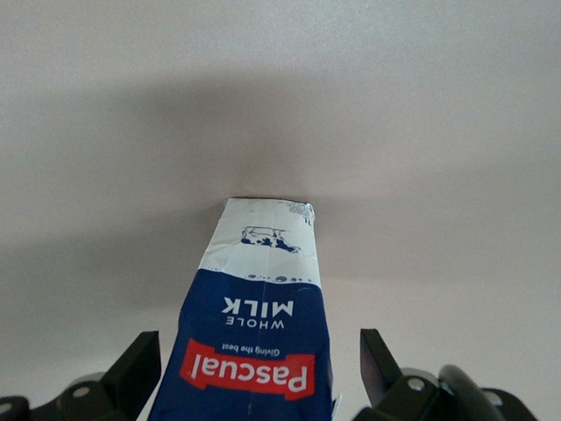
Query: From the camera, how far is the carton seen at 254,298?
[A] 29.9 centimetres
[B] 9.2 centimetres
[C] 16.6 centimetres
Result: [C]
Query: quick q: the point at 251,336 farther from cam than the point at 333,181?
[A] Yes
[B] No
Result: [B]
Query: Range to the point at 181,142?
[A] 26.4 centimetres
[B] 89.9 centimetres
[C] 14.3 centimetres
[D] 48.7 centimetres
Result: [A]
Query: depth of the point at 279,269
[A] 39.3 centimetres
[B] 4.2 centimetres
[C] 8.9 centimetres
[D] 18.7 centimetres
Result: [D]
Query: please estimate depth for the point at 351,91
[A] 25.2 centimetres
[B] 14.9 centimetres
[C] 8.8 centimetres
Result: [A]
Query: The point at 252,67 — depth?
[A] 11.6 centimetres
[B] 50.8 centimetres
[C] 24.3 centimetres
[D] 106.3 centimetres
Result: [C]
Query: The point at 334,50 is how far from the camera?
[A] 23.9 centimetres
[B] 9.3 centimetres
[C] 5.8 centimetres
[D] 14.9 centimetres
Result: [A]
